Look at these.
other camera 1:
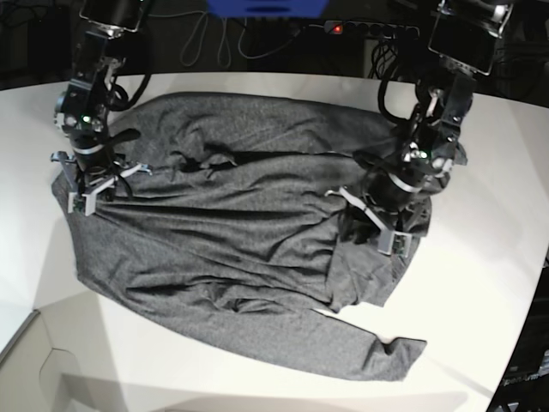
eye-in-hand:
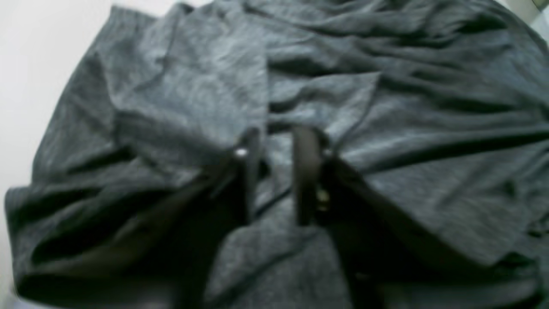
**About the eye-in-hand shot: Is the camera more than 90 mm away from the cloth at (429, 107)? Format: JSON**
{"value": true}

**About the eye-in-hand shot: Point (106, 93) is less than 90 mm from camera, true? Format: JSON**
{"value": false}

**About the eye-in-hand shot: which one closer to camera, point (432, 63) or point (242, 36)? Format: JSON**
{"value": "point (242, 36)"}

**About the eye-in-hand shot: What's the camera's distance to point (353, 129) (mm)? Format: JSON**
{"value_mm": 196}

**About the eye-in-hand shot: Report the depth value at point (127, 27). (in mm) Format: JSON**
{"value_mm": 186}

